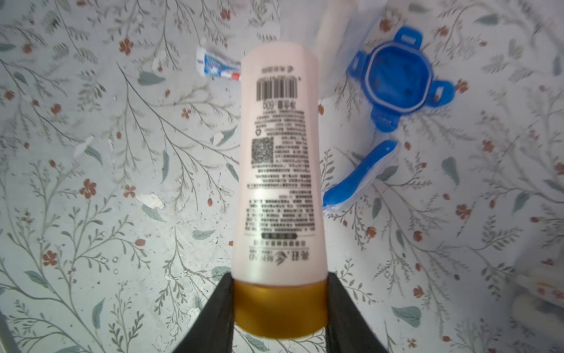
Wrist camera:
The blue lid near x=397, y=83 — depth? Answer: Maybe 9.6in.
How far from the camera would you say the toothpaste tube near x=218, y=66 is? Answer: I'd say 8.9in.
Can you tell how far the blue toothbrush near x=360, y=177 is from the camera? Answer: I'd estimate 8.5in.
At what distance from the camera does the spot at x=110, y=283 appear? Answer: 8.4in or so.
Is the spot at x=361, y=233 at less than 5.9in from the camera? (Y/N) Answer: N.
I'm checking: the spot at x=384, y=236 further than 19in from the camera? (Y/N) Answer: N.
